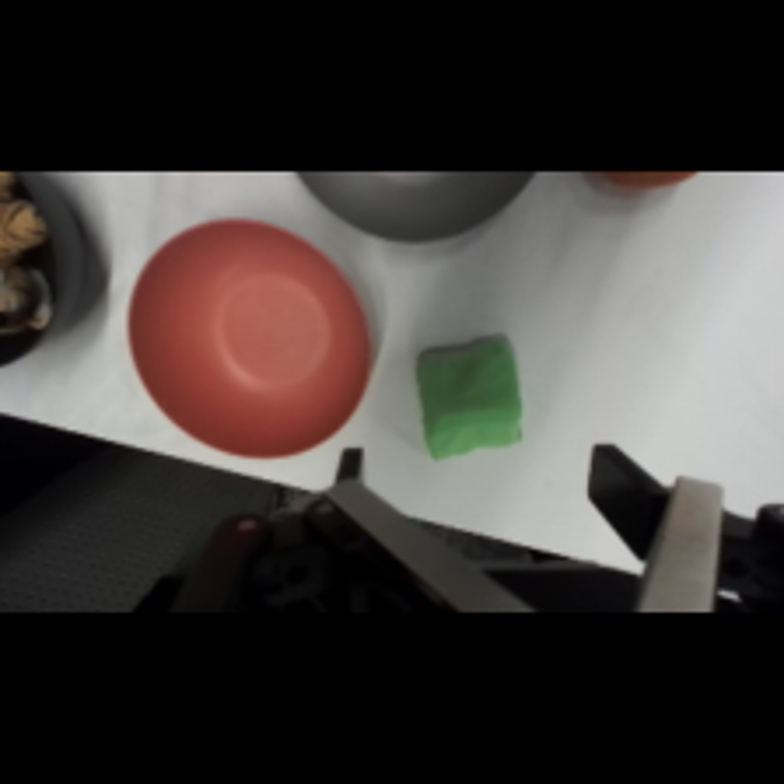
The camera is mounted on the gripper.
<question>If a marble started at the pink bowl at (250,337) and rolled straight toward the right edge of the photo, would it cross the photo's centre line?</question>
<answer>Yes</answer>
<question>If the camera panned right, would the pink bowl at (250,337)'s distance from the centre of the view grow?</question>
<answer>Yes</answer>
